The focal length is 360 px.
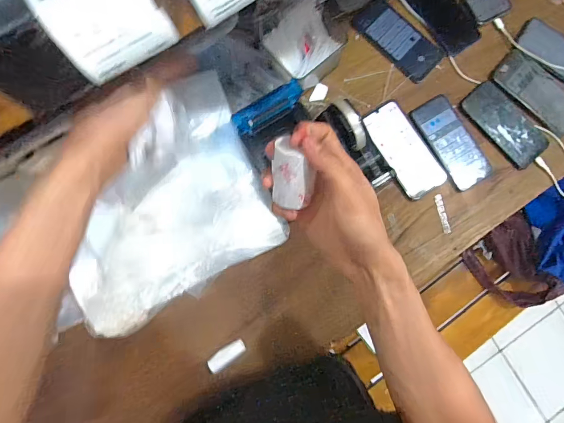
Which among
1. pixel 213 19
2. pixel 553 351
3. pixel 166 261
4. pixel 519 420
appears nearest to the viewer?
pixel 213 19

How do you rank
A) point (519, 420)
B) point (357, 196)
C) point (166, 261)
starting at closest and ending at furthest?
point (357, 196)
point (166, 261)
point (519, 420)

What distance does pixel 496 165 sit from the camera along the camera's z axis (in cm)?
58.5

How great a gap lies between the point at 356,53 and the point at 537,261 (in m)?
0.621

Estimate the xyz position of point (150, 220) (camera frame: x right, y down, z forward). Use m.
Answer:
(-0.185, 0.010, 0.535)

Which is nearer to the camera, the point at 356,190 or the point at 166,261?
the point at 356,190

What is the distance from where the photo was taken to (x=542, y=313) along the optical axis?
133.4 centimetres

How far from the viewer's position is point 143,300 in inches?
21.82

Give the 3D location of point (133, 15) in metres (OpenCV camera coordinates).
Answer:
(-0.087, -0.117, 0.212)

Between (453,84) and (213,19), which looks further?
(453,84)

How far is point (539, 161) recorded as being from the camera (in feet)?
1.899

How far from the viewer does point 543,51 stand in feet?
1.952

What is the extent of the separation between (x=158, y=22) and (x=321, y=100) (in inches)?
16.13

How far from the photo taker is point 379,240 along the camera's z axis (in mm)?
303

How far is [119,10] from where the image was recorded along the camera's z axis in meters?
0.209

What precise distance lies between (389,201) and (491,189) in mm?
186

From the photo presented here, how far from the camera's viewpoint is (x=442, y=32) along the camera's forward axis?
59.3 centimetres

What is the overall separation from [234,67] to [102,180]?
1.139 ft

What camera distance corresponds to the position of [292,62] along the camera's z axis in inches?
22.58

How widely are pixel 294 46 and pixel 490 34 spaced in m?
0.355

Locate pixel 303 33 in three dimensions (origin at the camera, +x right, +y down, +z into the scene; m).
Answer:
(0.036, -0.293, 0.559)

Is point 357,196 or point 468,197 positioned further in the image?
point 468,197

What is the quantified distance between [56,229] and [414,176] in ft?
1.618
